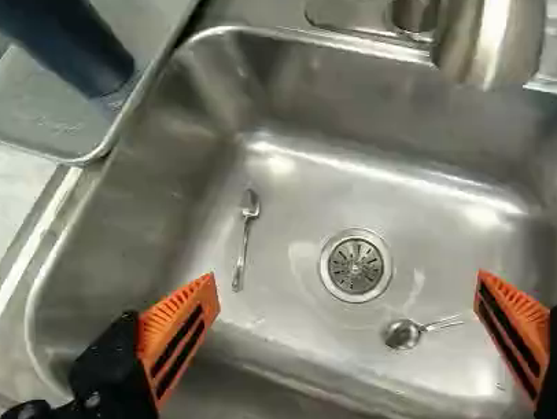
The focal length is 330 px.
> I want to know how far the drain near (x=357, y=265) is from the camera.
I'd estimate 48.9 centimetres.
> How far does the surface at (x=133, y=385) lie from the point of view of this shot?
About 12.6 centimetres from the camera.
> Range to the surface at (x=458, y=47)?
The surface at (x=458, y=47) sits about 13.5 centimetres away.
> Is it the case that the sink near (x=454, y=193) lies farther from the camera than the surface at (x=0, y=6)?
yes
> What is the Euclidean distance between the sink near (x=454, y=193) and the drain near (x=357, y=265)?
Looks like 19.1 centimetres.
> If I'm looking through this camera, how far away is the surface at (x=391, y=219)?
I'd say 49.4 centimetres.
> Say which is more distant from the camera: the surface at (x=238, y=94) or the surface at (x=412, y=416).
The surface at (x=238, y=94) is farther.
